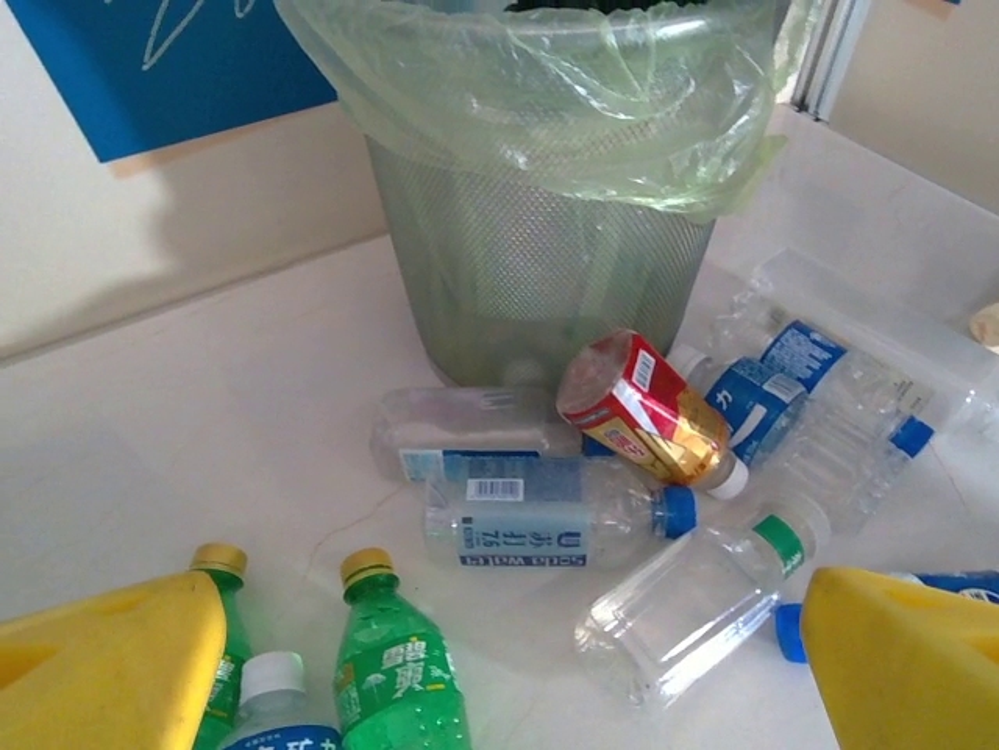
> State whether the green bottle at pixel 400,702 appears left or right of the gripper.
Left.
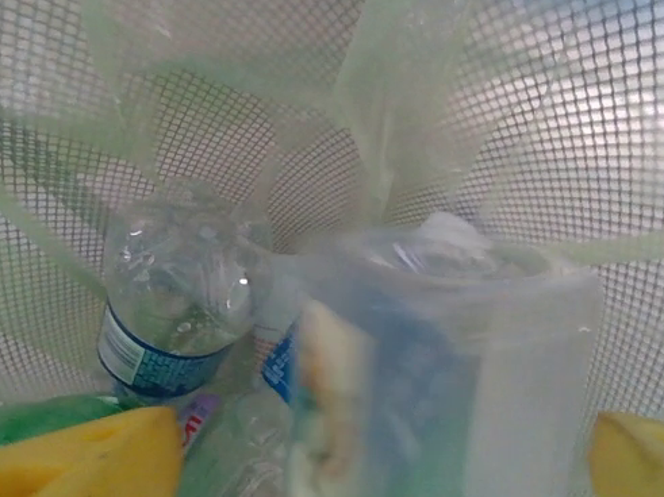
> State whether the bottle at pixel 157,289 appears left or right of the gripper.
Left.
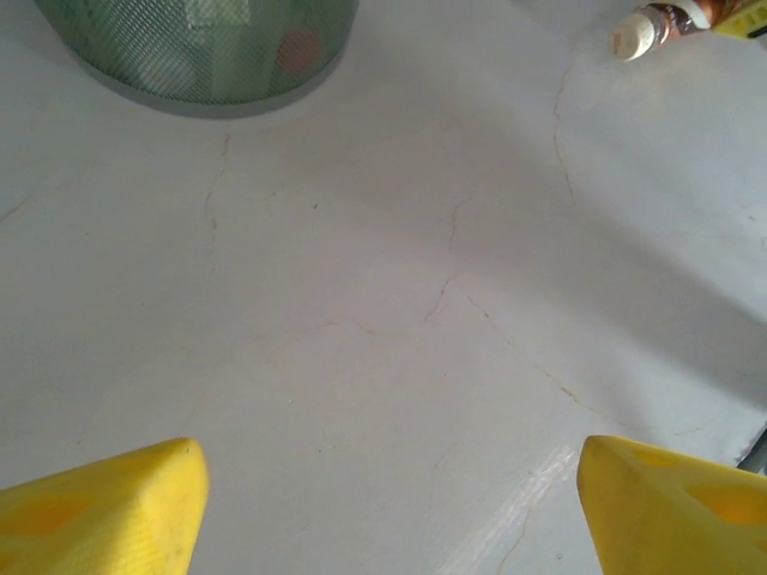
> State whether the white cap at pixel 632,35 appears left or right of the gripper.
Right.
